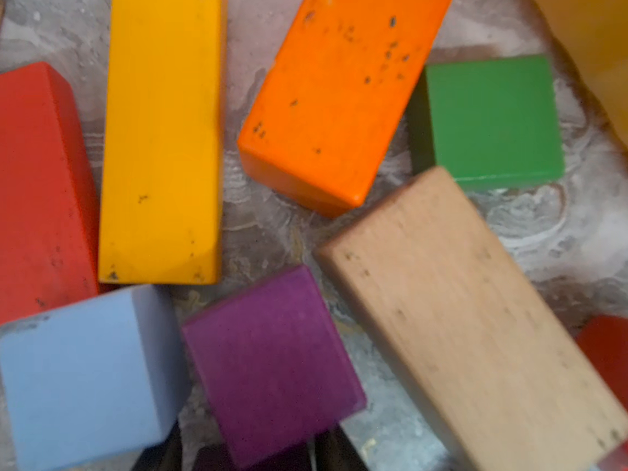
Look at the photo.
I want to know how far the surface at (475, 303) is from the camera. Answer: About 0.080 m.
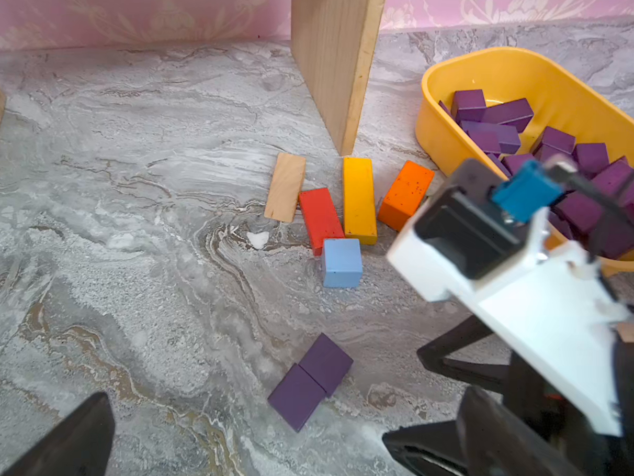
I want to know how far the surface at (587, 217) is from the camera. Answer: About 0.321 m.
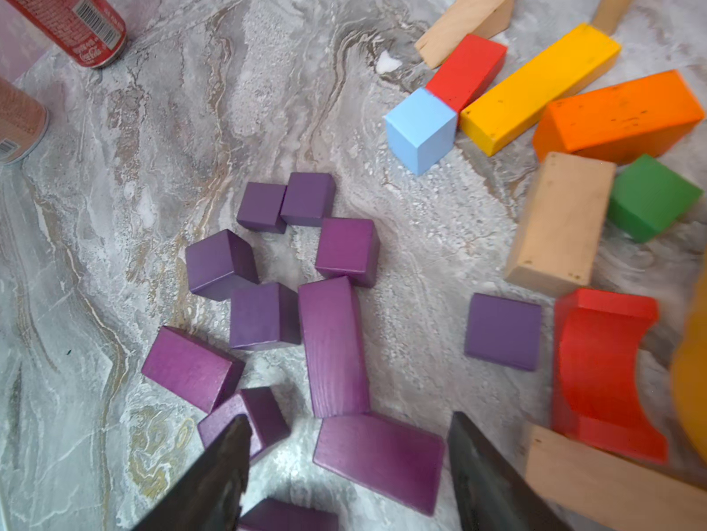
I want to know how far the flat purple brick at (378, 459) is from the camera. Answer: About 0.144 m.
